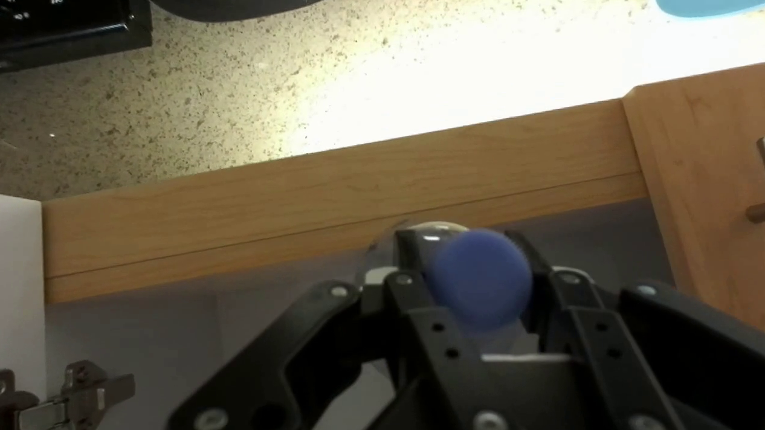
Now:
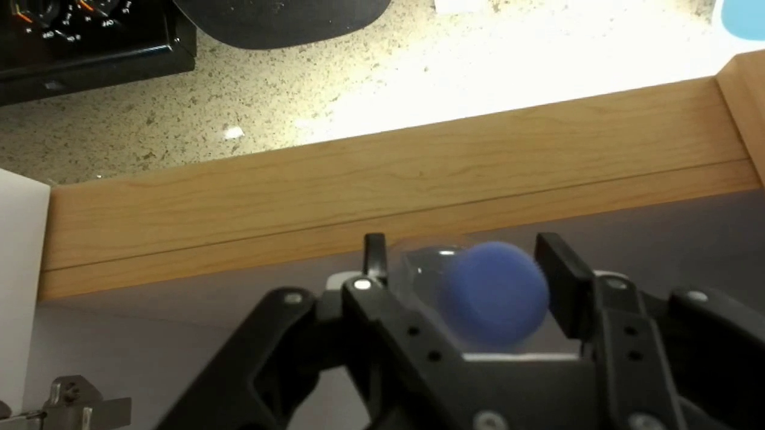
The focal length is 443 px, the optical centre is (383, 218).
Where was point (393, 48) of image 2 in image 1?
[352, 19]
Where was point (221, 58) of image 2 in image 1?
[177, 28]
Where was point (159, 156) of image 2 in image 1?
[123, 132]
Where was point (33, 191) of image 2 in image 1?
[25, 209]
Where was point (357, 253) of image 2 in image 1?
[324, 256]
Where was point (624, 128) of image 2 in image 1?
[545, 145]
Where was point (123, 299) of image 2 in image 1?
[120, 297]
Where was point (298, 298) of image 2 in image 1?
on the gripper
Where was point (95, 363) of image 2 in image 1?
[99, 349]
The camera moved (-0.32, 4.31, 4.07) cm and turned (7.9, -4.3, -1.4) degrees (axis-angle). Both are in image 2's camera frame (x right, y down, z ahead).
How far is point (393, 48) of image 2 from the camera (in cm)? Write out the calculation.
In image 1: (352, 19)
Lens distortion: small
With the camera's turn undone = (352, 19) rotated by (-7.9, 4.3, 1.4) degrees = (390, 89)
Shift in y = 89 - 48 = 41 px
Pixels from centre = 89 - 218 = -129 px
Depth = (focal length * move down - pixels from centre * move ahead) / shift = (443 * 4.31 - (-129) * 4.07) / 41 = (1909.33 - (-525.03)) / 41 = 2434.36 / 41 = 59.4 cm
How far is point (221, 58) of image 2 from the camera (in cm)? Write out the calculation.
In image 1: (177, 28)
Lens distortion: small
With the camera's turn undone = (177, 28) rotated by (-7.9, 4.3, 1.4) degrees = (228, 97)
Shift in y = 97 - 58 = 39 px
Pixels from centre = 97 - 218 = -121 px
Depth = (focal length * move down - pixels from centre * move ahead) / shift = (443 * 4.31 - (-121) * 4.07) / 39 = (1909.33 - (-492.47)) / 39 = 2401.8 / 39 = 61.6 cm
